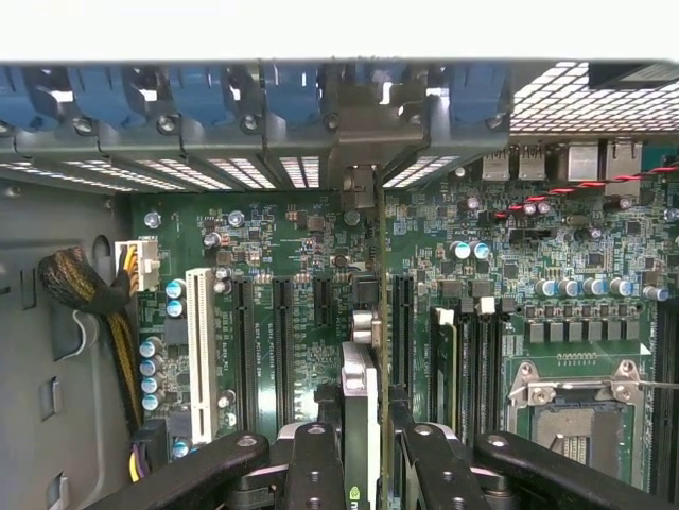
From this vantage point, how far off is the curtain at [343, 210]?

I can't spot any curtain.

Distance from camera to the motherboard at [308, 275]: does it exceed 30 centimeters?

No.

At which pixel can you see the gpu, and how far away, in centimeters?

[361, 425], 14.0 centimeters

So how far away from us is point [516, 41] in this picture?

6.3 centimeters.

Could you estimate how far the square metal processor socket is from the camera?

22.2 centimeters.

